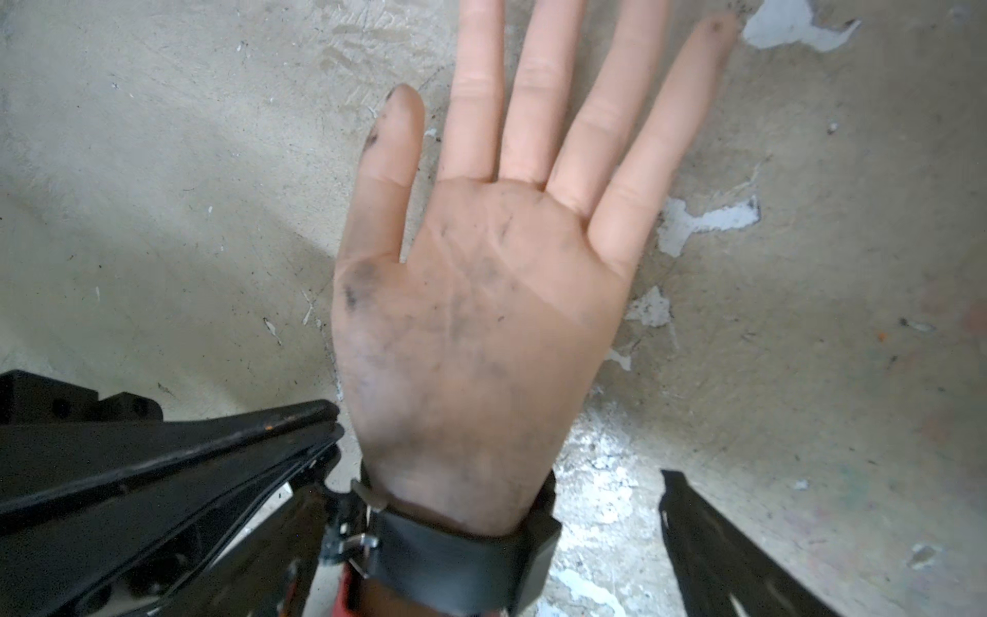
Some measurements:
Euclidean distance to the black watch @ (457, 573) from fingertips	0.02 m
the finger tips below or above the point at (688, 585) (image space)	above
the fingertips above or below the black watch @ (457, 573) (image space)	above
